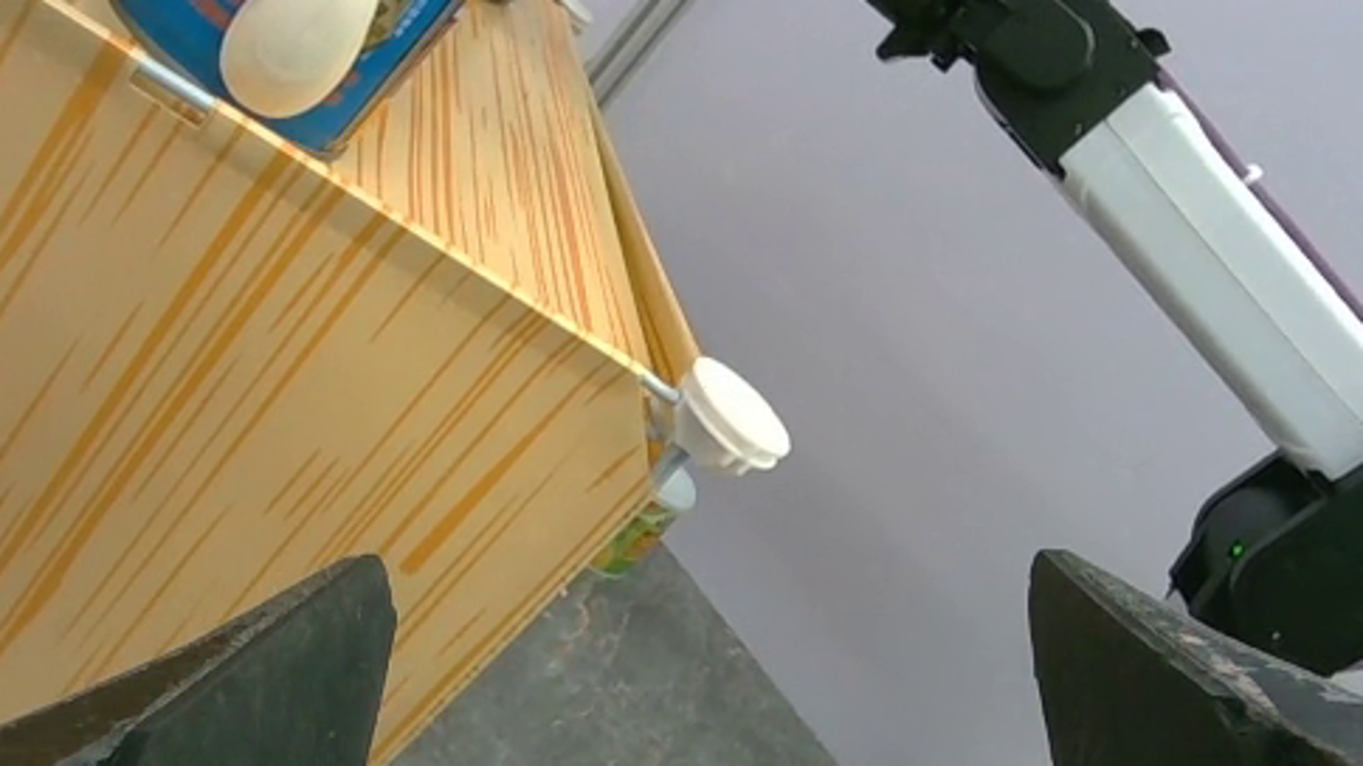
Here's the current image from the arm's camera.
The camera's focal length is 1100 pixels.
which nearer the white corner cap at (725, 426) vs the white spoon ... The white spoon.
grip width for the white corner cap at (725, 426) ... 3 cm.
